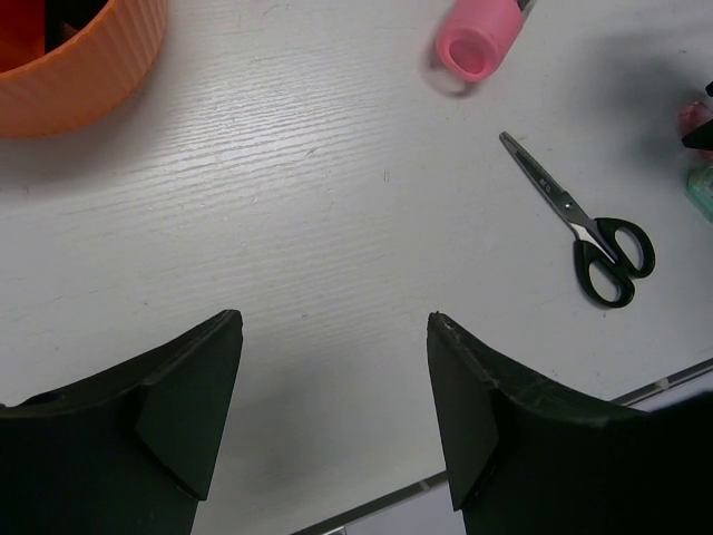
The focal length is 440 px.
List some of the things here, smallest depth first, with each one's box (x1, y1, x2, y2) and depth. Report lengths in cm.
1. orange plastic bowl: [0, 0, 168, 137]; 16.5 cm
2. pink plastic cup: [436, 0, 525, 82]; 24.5 cm
3. black object: [682, 82, 713, 150]; 31.3 cm
4. black-handled scissors: [500, 133, 655, 308]; 31.7 cm
5. black object: [574, 217, 655, 308]; 32.1 cm
6. green translucent plastic object: [687, 166, 713, 222]; 33.5 cm

